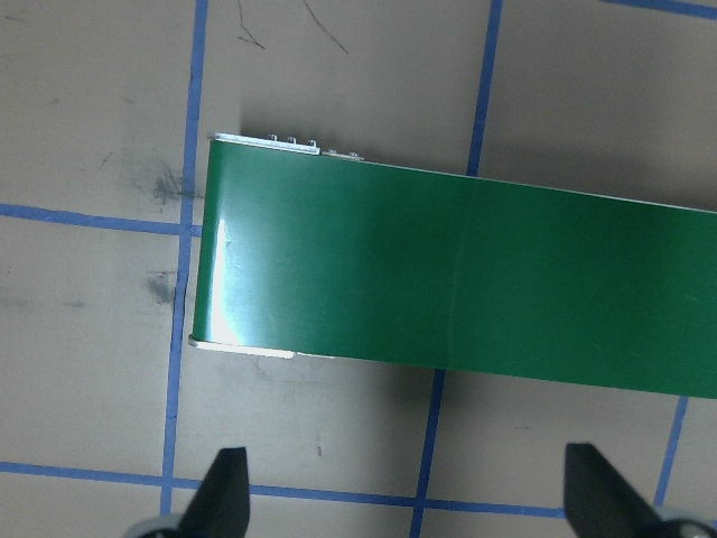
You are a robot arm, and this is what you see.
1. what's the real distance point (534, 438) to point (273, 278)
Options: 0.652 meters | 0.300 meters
0.300 meters
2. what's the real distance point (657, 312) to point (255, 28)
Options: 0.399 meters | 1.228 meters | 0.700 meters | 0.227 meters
0.399 meters
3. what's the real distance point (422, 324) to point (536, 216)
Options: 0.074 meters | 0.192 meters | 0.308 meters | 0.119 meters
0.119 meters
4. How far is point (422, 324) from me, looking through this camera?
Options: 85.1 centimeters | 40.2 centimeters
40.2 centimeters
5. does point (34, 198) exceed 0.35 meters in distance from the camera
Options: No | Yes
Yes
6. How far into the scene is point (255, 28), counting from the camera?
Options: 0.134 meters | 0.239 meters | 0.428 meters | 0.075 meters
0.428 meters
